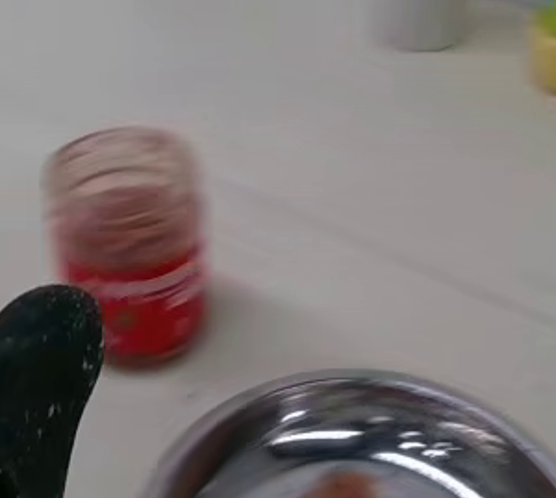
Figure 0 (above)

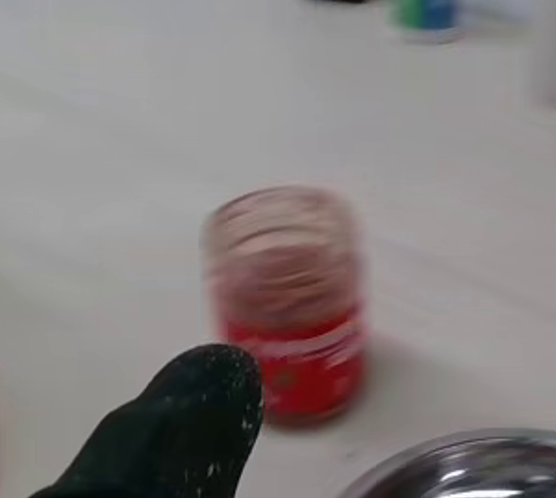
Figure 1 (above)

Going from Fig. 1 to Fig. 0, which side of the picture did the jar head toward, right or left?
left

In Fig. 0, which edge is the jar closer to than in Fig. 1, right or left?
left

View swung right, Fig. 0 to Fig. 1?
no

